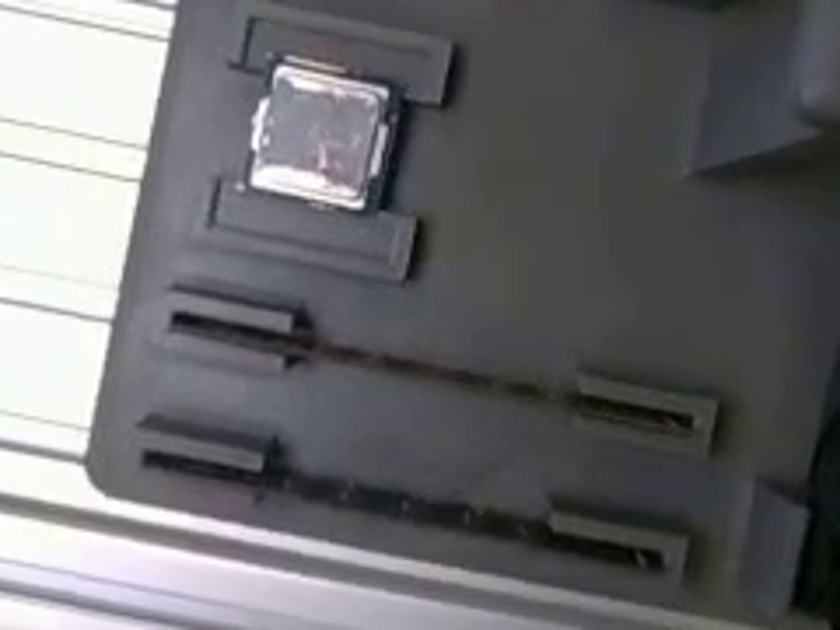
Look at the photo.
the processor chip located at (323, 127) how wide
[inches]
about 1.4 inches
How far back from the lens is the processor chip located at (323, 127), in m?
about 0.359 metres
